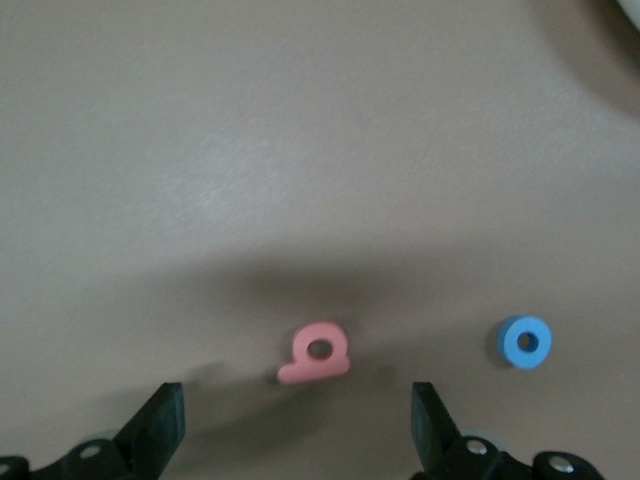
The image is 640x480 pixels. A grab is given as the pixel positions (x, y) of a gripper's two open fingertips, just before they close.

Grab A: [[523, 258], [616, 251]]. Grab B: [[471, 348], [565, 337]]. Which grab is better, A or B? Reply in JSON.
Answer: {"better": "B", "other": "misses"}

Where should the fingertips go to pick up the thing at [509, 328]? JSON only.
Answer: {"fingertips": [[499, 382], [538, 295]]}

